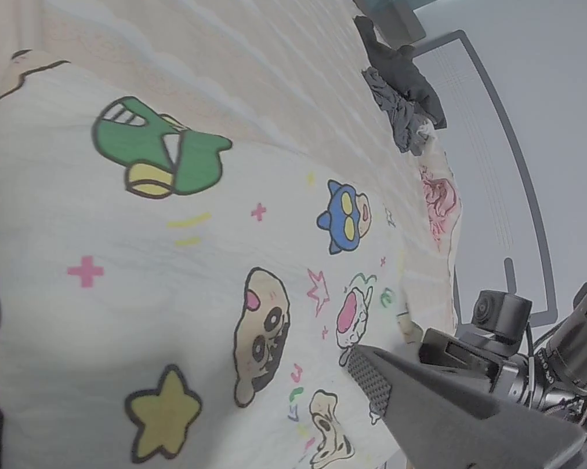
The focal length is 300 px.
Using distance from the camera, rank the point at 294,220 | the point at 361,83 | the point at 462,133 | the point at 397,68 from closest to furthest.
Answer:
the point at 294,220
the point at 361,83
the point at 397,68
the point at 462,133

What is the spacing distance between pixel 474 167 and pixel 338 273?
1.472 meters

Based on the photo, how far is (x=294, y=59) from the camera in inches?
12.06

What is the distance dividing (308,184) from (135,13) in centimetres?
13.5

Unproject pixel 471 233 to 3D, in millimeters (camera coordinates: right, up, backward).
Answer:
(805, -7, -1319)

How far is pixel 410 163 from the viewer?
2.950 feet

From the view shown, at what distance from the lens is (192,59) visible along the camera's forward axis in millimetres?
159

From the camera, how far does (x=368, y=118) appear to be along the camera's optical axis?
54.7cm

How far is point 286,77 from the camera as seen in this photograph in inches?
10.76

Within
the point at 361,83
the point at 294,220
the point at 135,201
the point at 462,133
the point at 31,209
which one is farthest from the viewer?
the point at 462,133

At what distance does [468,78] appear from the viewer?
1.382 metres

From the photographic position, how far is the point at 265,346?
0.345 feet

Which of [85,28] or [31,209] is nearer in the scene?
[31,209]

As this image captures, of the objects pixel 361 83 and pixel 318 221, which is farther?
pixel 361 83

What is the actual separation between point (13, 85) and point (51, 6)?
64mm

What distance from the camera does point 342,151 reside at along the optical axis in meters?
0.361

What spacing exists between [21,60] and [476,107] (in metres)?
1.724

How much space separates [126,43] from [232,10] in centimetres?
14.5

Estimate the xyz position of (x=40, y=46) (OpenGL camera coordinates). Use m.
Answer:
(-0.096, 0.076, -0.076)

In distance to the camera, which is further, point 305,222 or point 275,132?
point 275,132

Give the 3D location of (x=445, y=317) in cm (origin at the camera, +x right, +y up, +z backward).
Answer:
(50.3, -26.9, -97.2)

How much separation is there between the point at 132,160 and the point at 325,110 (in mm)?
314

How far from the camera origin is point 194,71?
0.158 m
